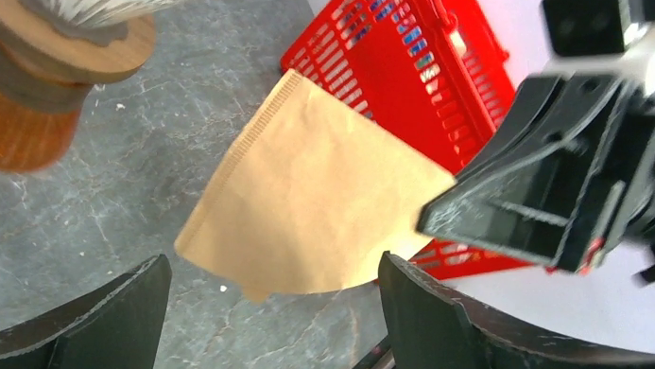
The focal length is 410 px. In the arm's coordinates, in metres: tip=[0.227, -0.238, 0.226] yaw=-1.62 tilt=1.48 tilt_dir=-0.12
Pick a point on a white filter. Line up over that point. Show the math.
White filter: at (94, 7)
Spot straight below the gripper: (76, 366)
Offset right in the image ≈ -0.084 m (measured parallel to the ground, though from here the point appears right of the landing spot)
Offset up in the image ≈ 0.125 m
Image right, in the arm's axes = (cos(yaw), sin(yaw)) = (cos(-1.62), sin(-1.62)) = (-0.049, -0.999)
Image up, in the arm's axes = (-sin(yaw), cos(yaw)) = (0.999, -0.049)
Move = offset right × image right + offset up × image up = -0.084 × (-0.049, -0.999) + 0.125 × (0.999, -0.049) = (0.129, 0.078) m
Goal = tip + move = (0.227, -0.238) + (0.129, 0.078) = (0.356, -0.160) m
Distance to move = √(0.129² + 0.078²) = 0.151 m
Lined up before moving (within 0.02 m)? 0.151 ≥ 0.02, so no
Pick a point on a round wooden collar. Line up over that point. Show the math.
Round wooden collar: at (82, 61)
Spot straight below the gripper: (76, 366)
Offset right in the image ≈ -0.078 m
Offset up in the image ≈ 0.118 m
Image right, in the arm's axes = (cos(yaw), sin(yaw)) = (cos(-1.62), sin(-1.62)) = (-0.049, -0.999)
Image up, in the arm's axes = (-sin(yaw), cos(yaw)) = (0.999, -0.049)
Move = offset right × image right + offset up × image up = -0.078 × (-0.049, -0.999) + 0.118 × (0.999, -0.049) = (0.122, 0.072) m
Goal = tip + move = (0.227, -0.238) + (0.122, 0.072) = (0.349, -0.166) m
Distance to move = √(0.122² + 0.072²) = 0.142 m
Lined up before moving (within 0.02 m)? 0.142 ≥ 0.02, so no
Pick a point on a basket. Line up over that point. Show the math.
Basket: at (399, 49)
Spot straight below the gripper: (76, 366)
Offset right in the image ≈ 0.218 m
Offset up in the image ≈ 0.366 m
Image right, in the arm's axes = (cos(yaw), sin(yaw)) = (cos(-1.62), sin(-1.62)) = (-0.049, -0.999)
Image up, in the arm's axes = (-sin(yaw), cos(yaw)) = (0.999, -0.049)
Move = offset right × image right + offset up × image up = 0.218 × (-0.049, -0.999) + 0.366 × (0.999, -0.049) = (0.355, -0.236) m
Goal = tip + move = (0.227, -0.238) + (0.355, -0.236) = (0.582, -0.474) m
Distance to move = √(0.355² + (-0.236)²) = 0.426 m
Lined up before moving (within 0.02 m)? 0.426 ≥ 0.02, so no
